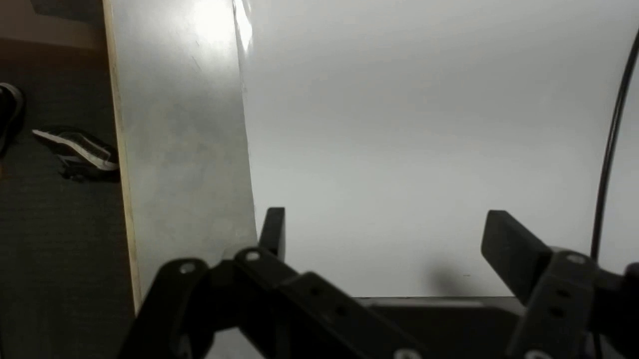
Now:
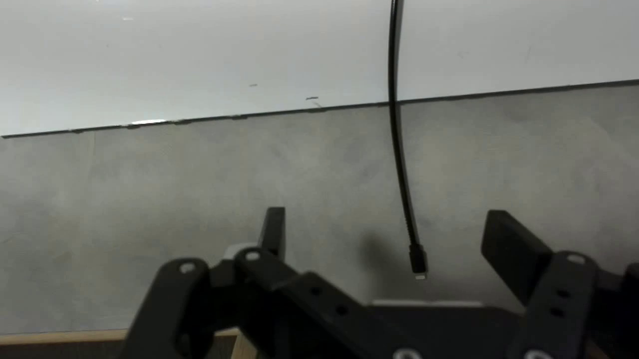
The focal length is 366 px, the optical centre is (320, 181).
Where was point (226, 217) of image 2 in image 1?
out of view
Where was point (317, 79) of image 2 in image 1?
hidden
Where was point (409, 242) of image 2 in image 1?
out of view
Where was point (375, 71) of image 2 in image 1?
hidden
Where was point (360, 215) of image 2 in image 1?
out of view
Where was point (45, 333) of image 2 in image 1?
out of view
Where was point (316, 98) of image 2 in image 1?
hidden
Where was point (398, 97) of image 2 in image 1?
hidden
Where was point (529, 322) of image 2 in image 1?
on the gripper
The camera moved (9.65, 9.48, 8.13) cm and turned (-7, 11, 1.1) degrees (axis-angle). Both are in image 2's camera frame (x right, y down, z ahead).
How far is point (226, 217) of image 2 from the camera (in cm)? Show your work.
Match in image 1: out of view, so can't triangulate
Depth by eye: about 24.3 cm
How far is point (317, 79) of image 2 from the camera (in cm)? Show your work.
Match in image 1: hidden, so can't triangulate
Depth by eye: about 22.2 cm
